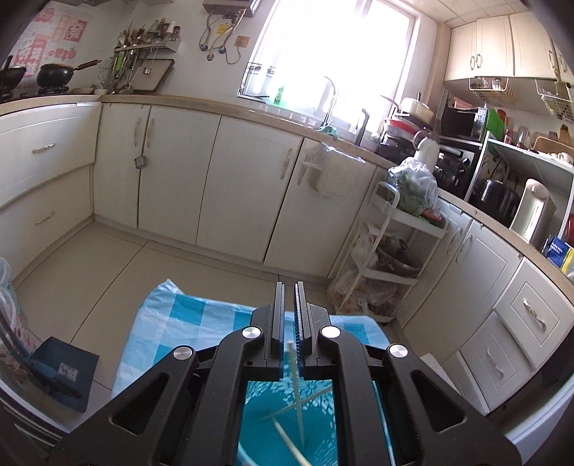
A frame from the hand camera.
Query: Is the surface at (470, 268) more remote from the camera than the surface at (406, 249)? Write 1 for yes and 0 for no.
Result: 0
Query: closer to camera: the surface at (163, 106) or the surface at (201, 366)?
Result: surface at (201, 366)
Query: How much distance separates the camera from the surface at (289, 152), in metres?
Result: 0.903
